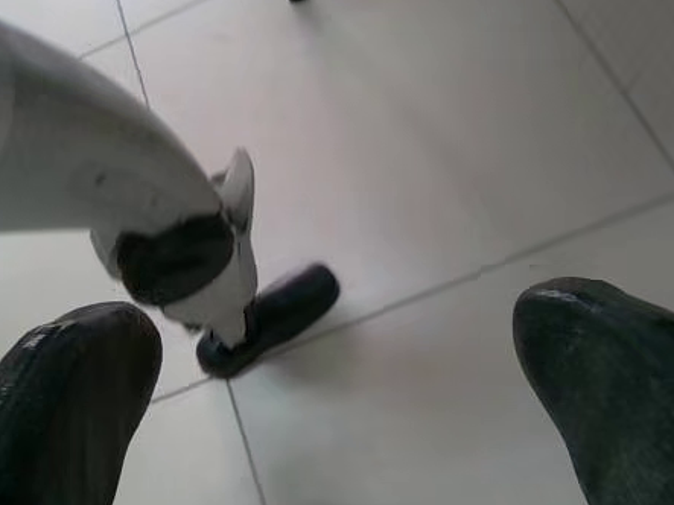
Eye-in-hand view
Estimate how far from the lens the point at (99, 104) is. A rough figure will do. 26 centimetres
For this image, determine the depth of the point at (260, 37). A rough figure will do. 85 centimetres
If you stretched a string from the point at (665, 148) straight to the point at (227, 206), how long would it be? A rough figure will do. 58 centimetres
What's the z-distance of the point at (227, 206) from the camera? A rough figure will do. 41 centimetres
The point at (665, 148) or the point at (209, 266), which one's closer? the point at (209, 266)
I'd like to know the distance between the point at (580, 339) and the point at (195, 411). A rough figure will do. 67 centimetres
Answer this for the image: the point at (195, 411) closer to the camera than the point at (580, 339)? no
